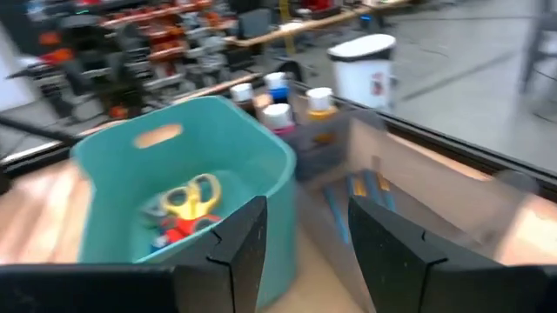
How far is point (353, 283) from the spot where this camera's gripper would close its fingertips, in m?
0.166

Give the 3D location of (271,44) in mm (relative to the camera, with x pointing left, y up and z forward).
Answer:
(80, 1164, 2882)

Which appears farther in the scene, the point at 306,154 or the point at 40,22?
the point at 40,22

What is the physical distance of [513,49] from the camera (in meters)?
2.962

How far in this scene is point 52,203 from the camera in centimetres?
48.1

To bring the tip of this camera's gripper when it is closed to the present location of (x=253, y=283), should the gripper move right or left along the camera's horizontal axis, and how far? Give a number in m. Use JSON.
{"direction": "left", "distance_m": 0.018}

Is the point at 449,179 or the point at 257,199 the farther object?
the point at 449,179

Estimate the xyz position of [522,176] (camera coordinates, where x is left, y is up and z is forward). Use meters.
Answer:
(-0.248, -0.018, 0.285)

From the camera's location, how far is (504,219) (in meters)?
0.221

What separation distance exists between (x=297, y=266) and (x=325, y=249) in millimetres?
33

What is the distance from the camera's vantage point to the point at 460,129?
1.927 metres

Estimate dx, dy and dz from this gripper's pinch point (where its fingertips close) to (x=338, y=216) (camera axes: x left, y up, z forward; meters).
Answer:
(-0.055, -0.046, 0.203)

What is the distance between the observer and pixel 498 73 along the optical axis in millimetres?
2540

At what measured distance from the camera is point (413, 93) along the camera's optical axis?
2.564 meters

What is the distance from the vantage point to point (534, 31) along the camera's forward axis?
6.761 ft

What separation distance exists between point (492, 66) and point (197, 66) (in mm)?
2752

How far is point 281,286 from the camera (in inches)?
9.33

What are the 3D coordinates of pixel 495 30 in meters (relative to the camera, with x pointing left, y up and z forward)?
(-2.785, 1.643, 3.594)

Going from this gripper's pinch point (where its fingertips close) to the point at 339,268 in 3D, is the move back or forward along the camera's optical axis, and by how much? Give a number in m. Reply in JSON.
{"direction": "forward", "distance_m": 0.147}

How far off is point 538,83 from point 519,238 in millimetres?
2780

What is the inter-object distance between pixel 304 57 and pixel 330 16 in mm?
1731

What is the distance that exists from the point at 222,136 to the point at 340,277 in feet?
0.796

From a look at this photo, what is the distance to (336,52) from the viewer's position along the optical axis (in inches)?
79.83

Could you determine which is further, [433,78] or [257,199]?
[433,78]

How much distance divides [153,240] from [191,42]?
2.092 m

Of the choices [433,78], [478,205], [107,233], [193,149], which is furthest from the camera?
[433,78]

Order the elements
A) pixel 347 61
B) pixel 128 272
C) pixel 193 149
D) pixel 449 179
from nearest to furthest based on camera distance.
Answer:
1. pixel 128 272
2. pixel 449 179
3. pixel 193 149
4. pixel 347 61
